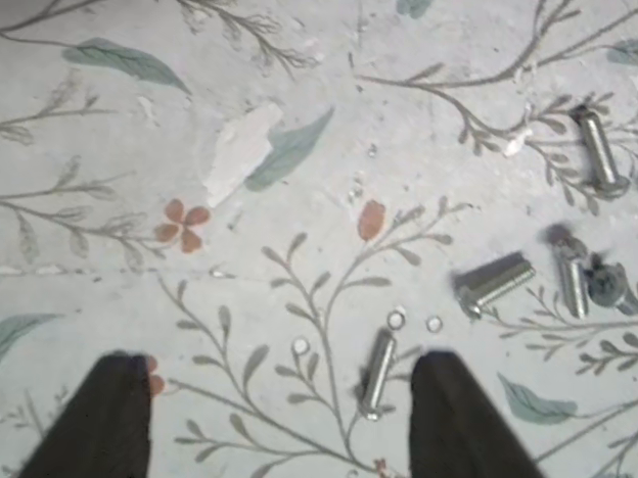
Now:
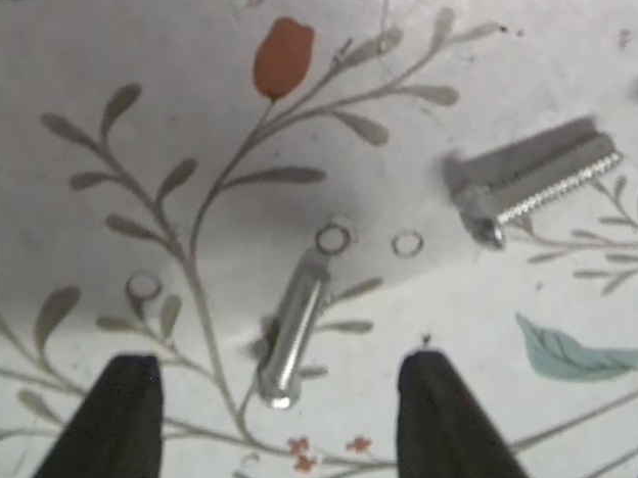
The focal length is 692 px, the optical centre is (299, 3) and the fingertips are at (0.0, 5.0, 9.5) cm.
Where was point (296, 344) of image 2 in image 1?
[378, 388]
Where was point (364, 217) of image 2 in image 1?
[411, 306]
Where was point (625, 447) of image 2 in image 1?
out of view
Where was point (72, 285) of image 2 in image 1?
[265, 345]
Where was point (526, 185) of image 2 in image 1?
[489, 286]
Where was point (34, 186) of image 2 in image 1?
[254, 285]
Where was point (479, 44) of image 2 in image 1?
[460, 213]
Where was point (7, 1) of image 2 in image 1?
[254, 193]
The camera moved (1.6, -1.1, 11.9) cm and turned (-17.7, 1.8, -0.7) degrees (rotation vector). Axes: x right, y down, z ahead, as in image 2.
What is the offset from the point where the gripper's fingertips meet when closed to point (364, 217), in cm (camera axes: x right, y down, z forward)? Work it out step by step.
In image 1: (411, 306)
Lens distortion: small, but non-square pixels can throw off triangulation
Depth ≈ 10.2 cm
Right of the camera ≈ 1.0 cm
Down from the camera ≈ 3.0 cm
Offset = (right, down, depth) − fingertips = (1.0, 3.0, 10.2) − (0.0, 5.0, 9.5) = (1.0, -2.0, 0.7) cm
Between the fingers? no
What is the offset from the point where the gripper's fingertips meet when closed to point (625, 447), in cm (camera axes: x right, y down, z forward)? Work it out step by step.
In image 1: out of view, so can't triangulate
Depth ≈ 13.2 cm
Right of the camera ≈ 6.3 cm
Down from the camera ≈ 8.0 cm
Offset = (right, down, depth) − fingertips = (6.3, 8.0, 13.2) − (0.0, 5.0, 9.5) = (6.3, 3.0, 3.7) cm
Between the fingers? no
